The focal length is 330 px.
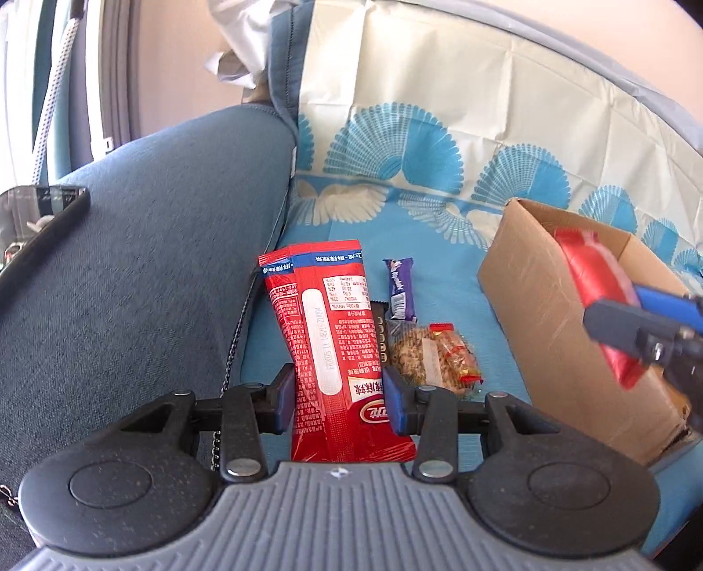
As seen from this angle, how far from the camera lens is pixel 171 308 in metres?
0.146

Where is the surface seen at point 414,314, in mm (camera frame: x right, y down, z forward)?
(75, 20, 334)

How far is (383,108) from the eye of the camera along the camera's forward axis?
514mm

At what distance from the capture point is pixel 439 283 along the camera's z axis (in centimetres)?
41.1

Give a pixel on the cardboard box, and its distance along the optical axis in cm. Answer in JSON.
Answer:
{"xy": [541, 316], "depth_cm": 28.4}

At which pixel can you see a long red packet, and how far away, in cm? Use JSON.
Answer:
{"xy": [332, 343], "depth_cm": 15.3}

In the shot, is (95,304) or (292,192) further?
(292,192)

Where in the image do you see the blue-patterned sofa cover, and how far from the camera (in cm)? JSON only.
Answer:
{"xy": [444, 281], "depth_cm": 41.5}

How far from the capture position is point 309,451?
0.429ft

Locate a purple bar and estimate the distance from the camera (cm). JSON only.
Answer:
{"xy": [400, 288], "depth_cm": 35.3}

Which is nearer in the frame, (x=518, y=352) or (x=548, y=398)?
(x=548, y=398)

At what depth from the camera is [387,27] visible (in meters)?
0.450

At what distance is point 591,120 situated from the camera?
20.04 inches

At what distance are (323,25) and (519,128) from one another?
0.431 m

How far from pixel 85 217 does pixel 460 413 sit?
0.629 ft

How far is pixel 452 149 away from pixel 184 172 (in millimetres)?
508

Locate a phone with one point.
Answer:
(40,220)

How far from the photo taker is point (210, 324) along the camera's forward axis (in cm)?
18.6

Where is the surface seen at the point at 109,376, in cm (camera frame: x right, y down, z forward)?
(-9.0, 3.2, 10.0)

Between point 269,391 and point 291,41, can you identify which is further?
point 291,41

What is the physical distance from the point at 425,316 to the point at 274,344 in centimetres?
16.7

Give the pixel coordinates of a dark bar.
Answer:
[379, 323]

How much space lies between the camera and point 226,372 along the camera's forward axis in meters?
0.215
